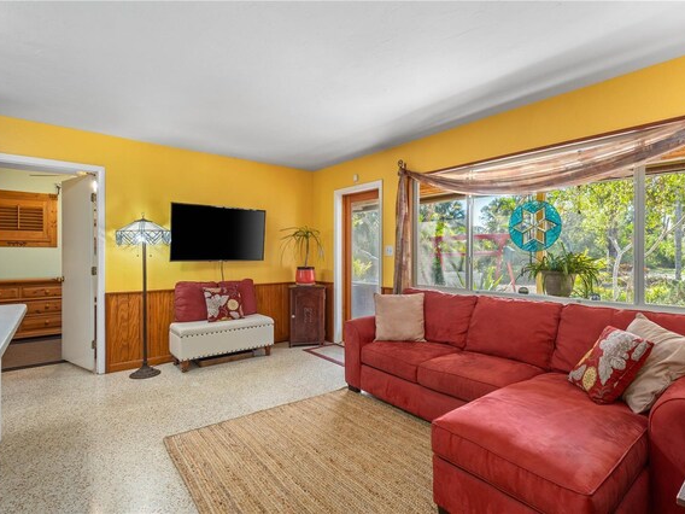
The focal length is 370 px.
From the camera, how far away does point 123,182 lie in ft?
13.5

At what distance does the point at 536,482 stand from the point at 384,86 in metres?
2.58

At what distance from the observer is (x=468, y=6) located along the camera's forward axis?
1886 mm

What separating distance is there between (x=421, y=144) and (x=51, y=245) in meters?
5.63

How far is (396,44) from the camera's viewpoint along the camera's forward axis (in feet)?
7.32

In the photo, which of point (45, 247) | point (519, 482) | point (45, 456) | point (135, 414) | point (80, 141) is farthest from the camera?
point (45, 247)

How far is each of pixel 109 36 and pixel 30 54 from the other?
0.65 metres

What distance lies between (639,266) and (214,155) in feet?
14.8

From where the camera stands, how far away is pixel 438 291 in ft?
12.0

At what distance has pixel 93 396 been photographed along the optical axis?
332cm

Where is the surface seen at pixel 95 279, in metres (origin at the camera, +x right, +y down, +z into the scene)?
(-2.58, 0.23, 3.98)

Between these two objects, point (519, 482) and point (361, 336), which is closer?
point (519, 482)

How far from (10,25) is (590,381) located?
3.73 meters

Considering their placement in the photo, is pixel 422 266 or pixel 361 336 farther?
pixel 422 266

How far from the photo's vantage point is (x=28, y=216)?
5.57 metres

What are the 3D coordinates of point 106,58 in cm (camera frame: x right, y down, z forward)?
(-151, -127, 243)

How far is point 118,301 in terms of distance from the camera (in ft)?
13.4

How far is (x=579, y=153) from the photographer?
2710mm

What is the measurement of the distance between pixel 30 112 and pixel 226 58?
224 centimetres

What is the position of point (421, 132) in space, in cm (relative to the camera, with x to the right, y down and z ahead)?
(81, -128, 378)

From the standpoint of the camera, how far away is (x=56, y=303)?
5550 mm

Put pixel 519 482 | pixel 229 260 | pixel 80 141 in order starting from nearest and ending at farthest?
pixel 519 482 → pixel 80 141 → pixel 229 260
